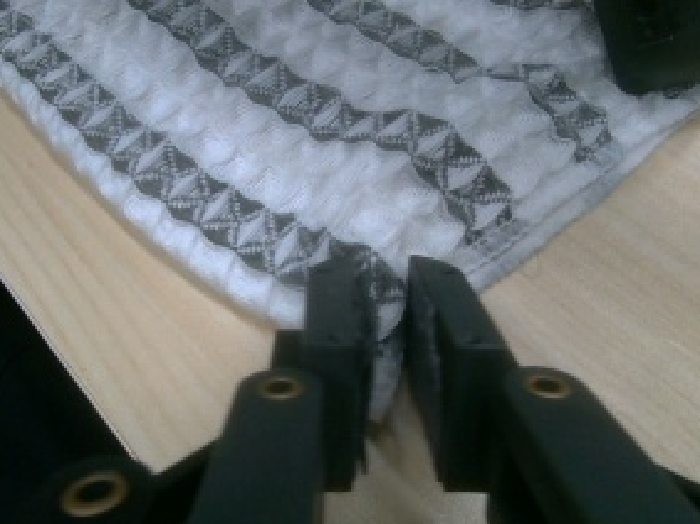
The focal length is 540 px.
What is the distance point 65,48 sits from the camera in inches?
5.97

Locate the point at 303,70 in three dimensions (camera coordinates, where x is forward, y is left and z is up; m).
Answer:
(0.144, 0.013, 0.052)

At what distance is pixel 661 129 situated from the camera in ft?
0.448

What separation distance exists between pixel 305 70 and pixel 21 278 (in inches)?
3.48

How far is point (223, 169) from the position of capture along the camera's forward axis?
13.1 centimetres

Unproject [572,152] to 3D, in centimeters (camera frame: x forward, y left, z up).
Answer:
(13.1, -5.4, 2.7)

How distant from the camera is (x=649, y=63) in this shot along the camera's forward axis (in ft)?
0.442

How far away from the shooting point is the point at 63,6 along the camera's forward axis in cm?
16.0

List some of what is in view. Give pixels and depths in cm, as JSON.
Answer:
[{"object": "towel", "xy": [327, 117], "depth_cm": 13.7}]

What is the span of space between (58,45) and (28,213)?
0.055 meters

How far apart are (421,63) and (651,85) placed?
5.8 centimetres

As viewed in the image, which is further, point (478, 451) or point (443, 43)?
point (443, 43)

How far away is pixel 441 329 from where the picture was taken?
0.079 metres

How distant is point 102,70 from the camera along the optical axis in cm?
14.7

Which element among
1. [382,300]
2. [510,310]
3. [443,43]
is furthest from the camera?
[443,43]

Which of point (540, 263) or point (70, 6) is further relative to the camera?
point (70, 6)

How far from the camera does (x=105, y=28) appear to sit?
6.09 inches

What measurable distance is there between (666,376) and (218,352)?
0.093 meters
